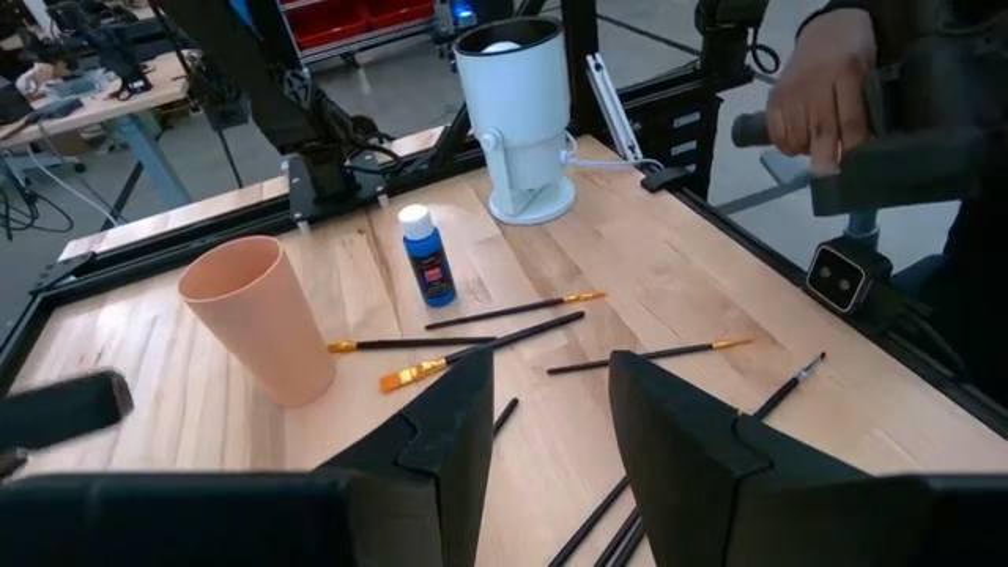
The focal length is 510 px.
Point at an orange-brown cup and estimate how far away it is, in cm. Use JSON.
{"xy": [226, 298], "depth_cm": 34.8}
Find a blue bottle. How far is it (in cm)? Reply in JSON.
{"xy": [421, 237], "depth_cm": 45.2}
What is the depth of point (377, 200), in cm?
68.4
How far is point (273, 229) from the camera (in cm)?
66.2
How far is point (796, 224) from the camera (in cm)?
177.7
